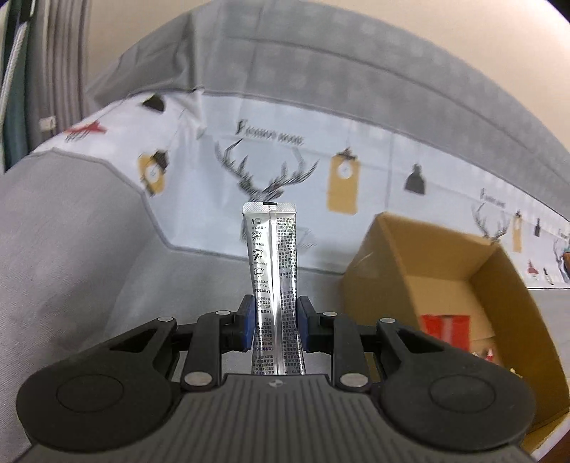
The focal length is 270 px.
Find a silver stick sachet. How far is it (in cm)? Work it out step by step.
Position in the image: (273, 256)
Edges: (252, 289), (297, 287)
Apparent size = √((297 − 252)² + (289 − 287)²) = 45 px
True size ≈ 2.7 cm
Depth = focal length × true size / apparent size = 270 × 2.7 / 45 = 16.2 cm
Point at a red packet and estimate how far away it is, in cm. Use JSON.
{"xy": [444, 326], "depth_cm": 31.9}
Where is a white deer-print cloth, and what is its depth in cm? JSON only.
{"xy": [271, 167], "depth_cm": 47.9}
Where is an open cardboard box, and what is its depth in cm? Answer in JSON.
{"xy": [385, 267], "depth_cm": 28.7}
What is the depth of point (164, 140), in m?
0.366
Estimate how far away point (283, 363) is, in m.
0.140
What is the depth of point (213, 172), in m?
0.465
